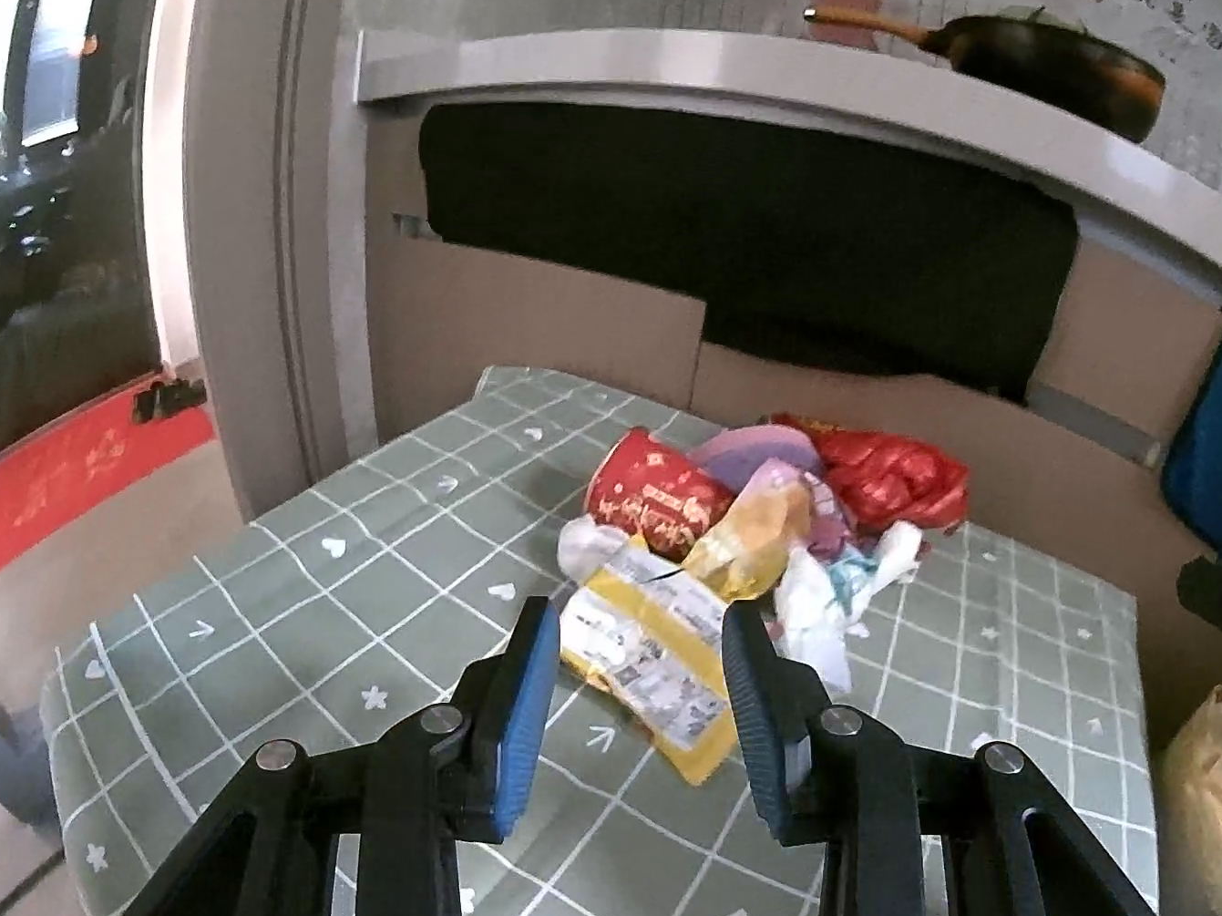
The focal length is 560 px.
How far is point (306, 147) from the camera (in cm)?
51.4
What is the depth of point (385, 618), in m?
0.263
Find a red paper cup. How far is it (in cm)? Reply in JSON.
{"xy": [647, 488], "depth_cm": 31.3}
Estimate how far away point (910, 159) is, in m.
0.337
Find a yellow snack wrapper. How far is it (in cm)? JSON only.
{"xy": [642, 629], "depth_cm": 24.7}
